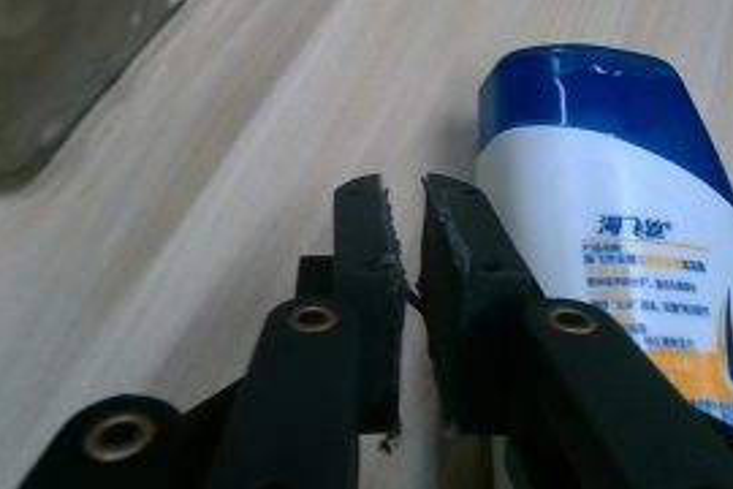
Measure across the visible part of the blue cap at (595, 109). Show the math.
True size: about 4.8 cm
Edge pixels: (488, 83), (707, 136)
Size in the image = sqrt((707 - 488)^2 + (136 - 83)^2) = 225 px
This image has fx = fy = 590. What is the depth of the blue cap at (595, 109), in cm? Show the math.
Depth = focal length * true size / size in the image = 590 * 4.8 / 225 = 12.6 cm
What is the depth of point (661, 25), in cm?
17.6
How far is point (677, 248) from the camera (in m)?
0.106
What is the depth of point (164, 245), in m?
0.130
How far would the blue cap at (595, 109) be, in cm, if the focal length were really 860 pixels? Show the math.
Depth = focal length * true size / size in the image = 860 * 4.8 / 225 = 18.3 cm
